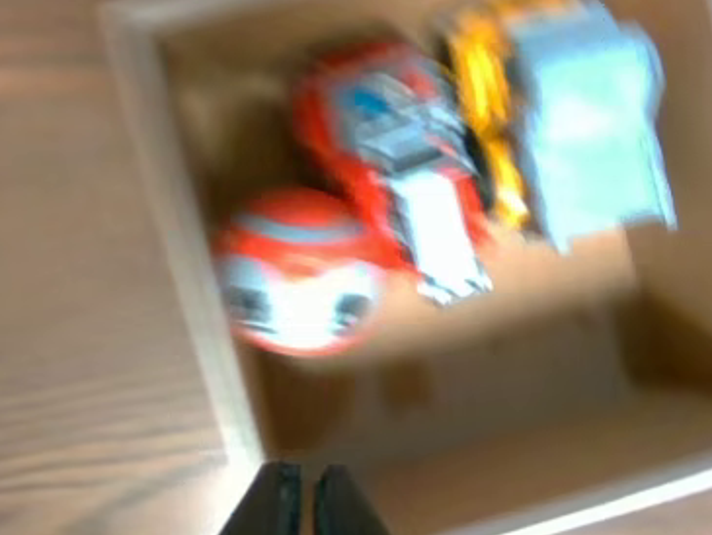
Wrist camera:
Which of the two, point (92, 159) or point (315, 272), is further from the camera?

point (92, 159)

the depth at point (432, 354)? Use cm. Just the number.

29.7

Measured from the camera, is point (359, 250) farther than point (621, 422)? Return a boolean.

false

